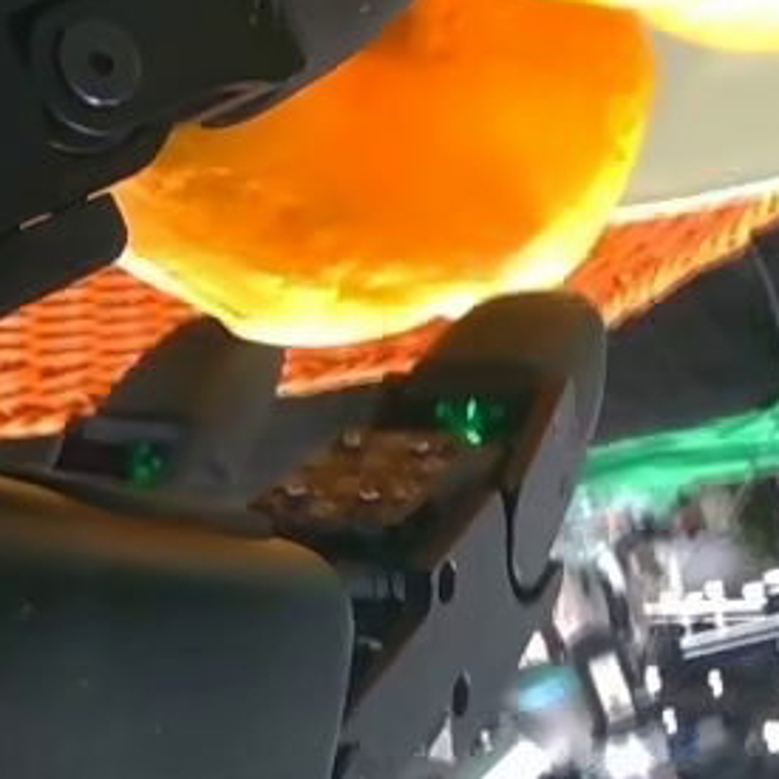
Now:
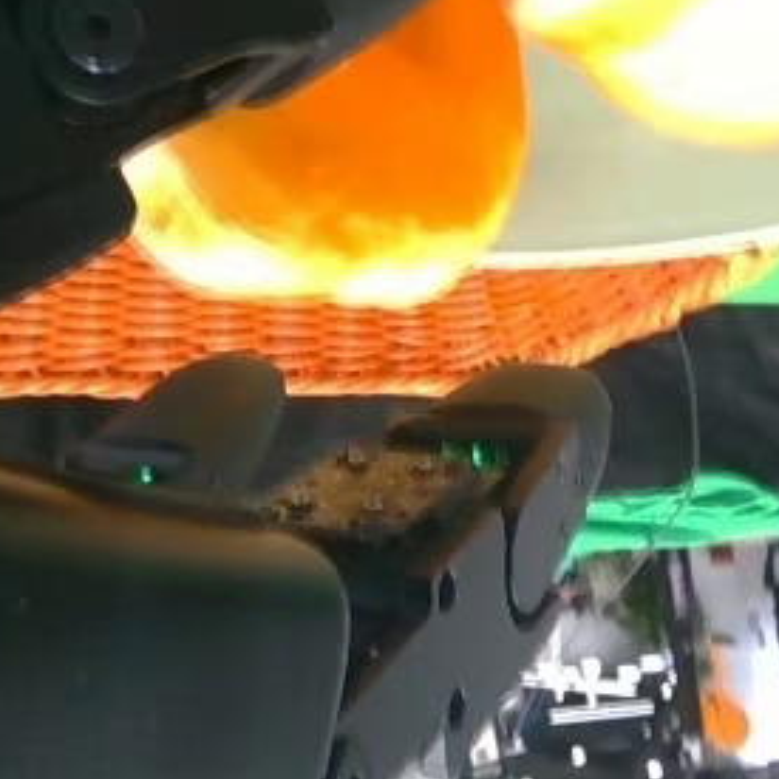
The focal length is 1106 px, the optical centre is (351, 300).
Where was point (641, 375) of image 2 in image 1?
[716, 302]
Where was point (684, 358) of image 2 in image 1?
[762, 276]
